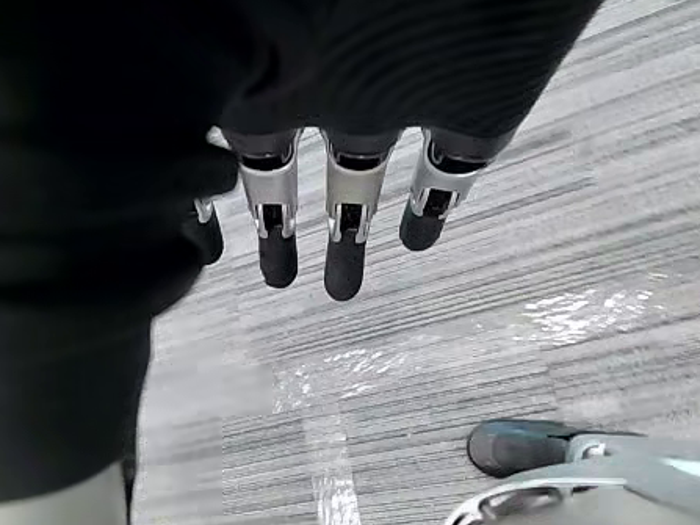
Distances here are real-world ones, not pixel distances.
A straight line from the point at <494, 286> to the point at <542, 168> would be 15 centimetres long.
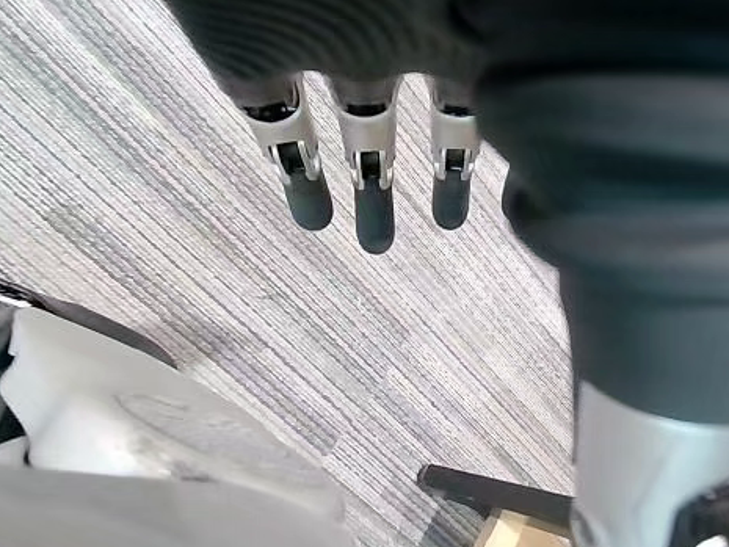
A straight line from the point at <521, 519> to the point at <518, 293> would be 30 centimetres long.
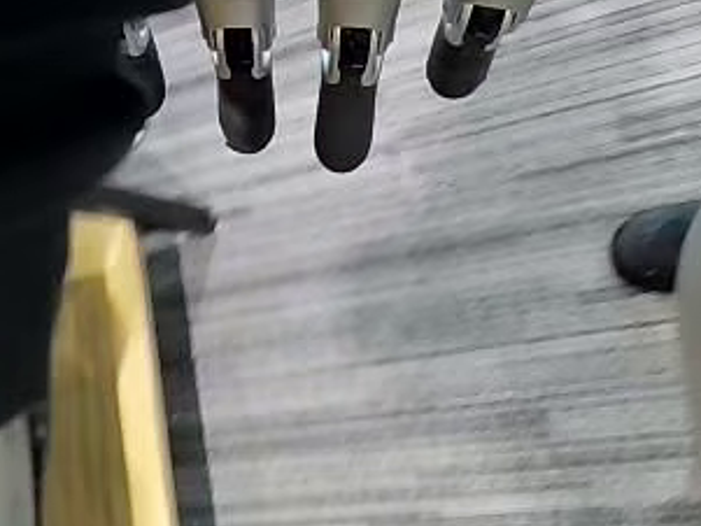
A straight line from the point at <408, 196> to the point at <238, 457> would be 27 centimetres long.
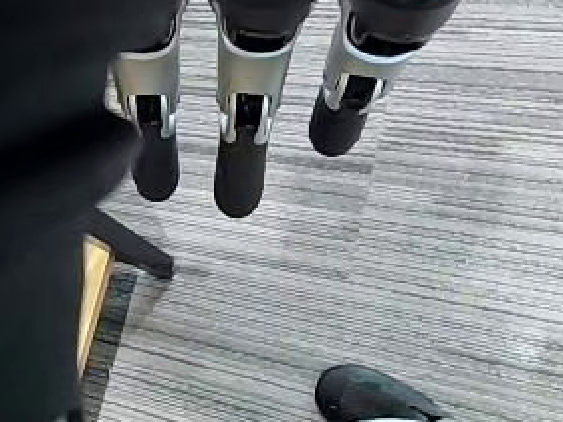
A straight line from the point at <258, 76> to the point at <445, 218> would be 47 centimetres long.
